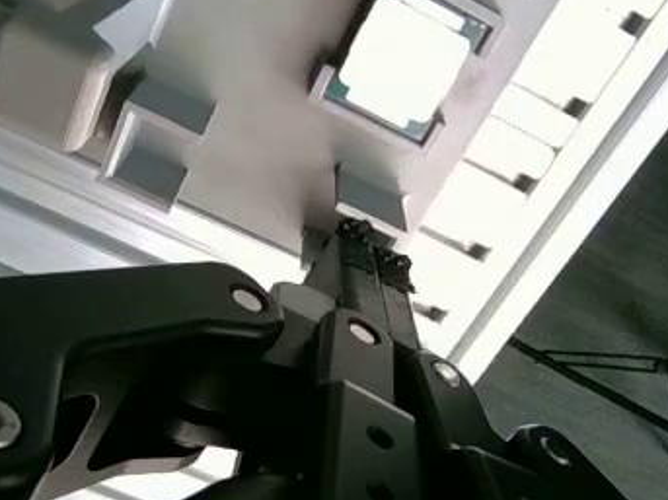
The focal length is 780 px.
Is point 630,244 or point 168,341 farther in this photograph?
point 630,244

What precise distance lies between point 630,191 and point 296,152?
1037mm

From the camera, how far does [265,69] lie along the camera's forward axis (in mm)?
338

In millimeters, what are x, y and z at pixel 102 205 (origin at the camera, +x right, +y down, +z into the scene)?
(-112, -21, 372)

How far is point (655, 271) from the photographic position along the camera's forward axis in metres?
1.333

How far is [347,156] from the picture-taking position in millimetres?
356

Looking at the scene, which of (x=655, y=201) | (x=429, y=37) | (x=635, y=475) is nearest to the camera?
(x=429, y=37)

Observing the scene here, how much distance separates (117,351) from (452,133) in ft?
0.913

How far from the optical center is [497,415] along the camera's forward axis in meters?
1.482

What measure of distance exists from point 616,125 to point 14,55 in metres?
0.262

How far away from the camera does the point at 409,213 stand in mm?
369

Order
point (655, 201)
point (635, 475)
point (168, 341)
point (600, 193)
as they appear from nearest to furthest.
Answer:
1. point (168, 341)
2. point (600, 193)
3. point (655, 201)
4. point (635, 475)

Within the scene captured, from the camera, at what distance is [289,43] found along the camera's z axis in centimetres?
33.4

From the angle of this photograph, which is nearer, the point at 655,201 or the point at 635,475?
the point at 655,201

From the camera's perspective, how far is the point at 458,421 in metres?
0.113

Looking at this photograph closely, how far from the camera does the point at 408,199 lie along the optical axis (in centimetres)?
36.5

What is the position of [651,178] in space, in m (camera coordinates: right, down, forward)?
(0.501, -0.112, 1.258)

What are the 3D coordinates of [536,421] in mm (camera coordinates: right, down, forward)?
(391, 332, 1485)

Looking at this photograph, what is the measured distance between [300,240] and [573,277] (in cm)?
105.7

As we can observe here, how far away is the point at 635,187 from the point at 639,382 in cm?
36.0

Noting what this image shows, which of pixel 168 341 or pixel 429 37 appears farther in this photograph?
pixel 429 37

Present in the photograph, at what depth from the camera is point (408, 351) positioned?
12.9 cm
